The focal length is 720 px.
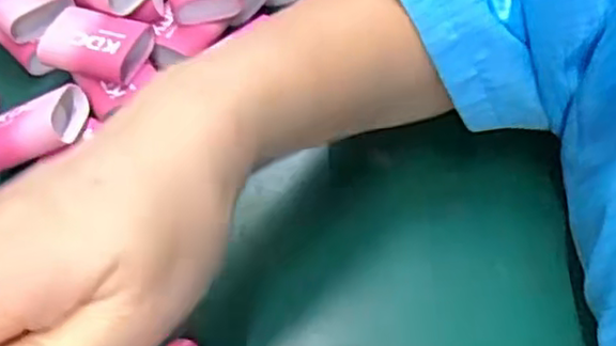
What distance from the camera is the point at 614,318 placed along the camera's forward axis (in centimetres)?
24.1

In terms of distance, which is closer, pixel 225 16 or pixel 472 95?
pixel 472 95

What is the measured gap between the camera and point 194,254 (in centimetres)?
18.8

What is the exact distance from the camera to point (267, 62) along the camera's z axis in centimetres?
22.6

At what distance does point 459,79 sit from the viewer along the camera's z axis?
0.279 meters

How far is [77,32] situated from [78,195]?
6.49 inches

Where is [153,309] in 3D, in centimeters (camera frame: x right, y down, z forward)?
(-3.8, 3.4, 18.0)

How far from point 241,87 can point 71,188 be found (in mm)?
59

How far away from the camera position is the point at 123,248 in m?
0.177

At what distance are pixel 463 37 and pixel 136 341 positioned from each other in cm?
16.4

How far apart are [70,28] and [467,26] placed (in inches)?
6.97

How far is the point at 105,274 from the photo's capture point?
0.175 meters

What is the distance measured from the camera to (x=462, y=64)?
27.5cm

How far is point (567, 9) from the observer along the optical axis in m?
0.256

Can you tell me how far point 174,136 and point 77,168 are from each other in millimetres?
27

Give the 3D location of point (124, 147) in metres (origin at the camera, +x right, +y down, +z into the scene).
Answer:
(-0.050, -0.007, 0.198)

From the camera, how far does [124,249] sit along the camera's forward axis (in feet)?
0.580

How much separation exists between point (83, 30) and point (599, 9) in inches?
8.53

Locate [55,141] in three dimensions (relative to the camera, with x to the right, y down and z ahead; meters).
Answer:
(-0.101, -0.013, 0.290)
